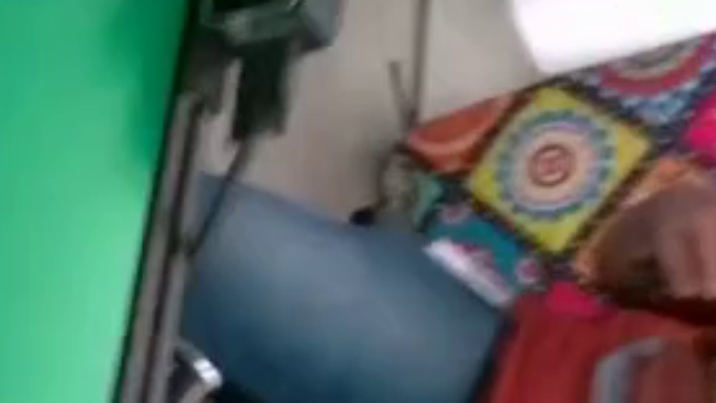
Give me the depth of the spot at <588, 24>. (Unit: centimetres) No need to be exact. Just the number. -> 267
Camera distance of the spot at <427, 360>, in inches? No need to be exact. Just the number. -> 26
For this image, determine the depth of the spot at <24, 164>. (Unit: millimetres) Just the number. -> 247
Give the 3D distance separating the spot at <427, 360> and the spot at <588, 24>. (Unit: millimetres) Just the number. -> 2197
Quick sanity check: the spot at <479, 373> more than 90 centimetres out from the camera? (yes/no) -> No
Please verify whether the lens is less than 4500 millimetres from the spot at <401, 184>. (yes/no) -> Yes
